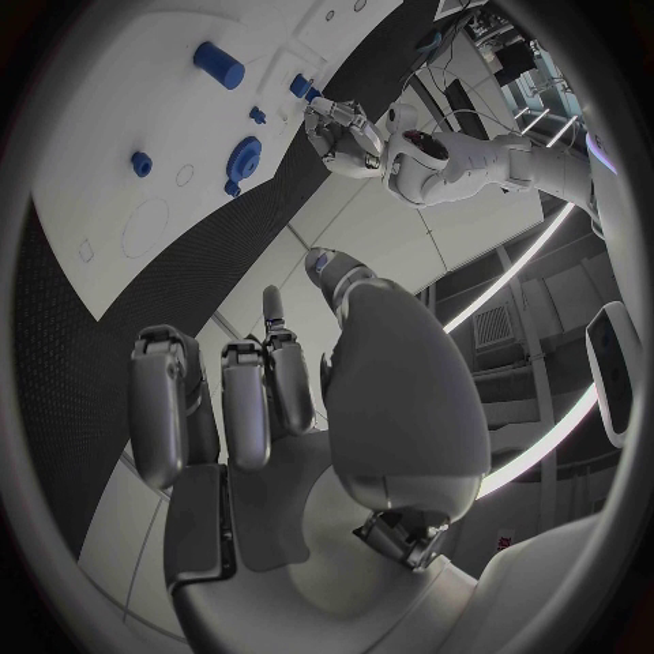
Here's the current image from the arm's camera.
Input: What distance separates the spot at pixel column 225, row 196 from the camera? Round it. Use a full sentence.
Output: The depth of the spot at pixel column 225, row 196 is 26 cm.
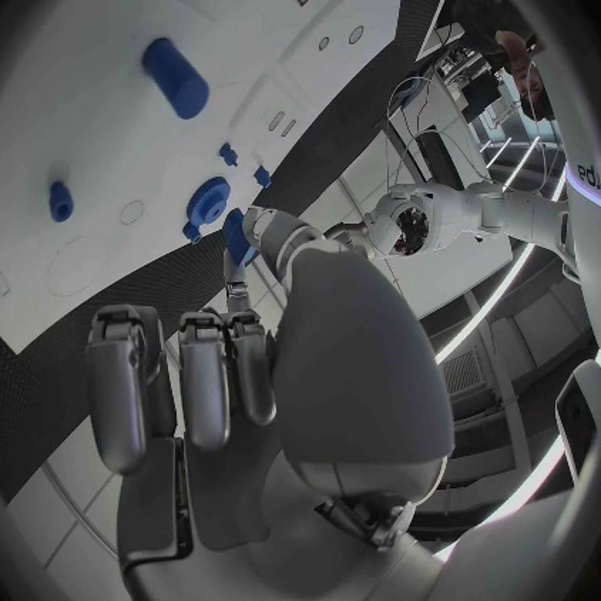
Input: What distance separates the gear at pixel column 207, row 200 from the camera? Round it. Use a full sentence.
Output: The depth of the gear at pixel column 207, row 200 is 20 cm.
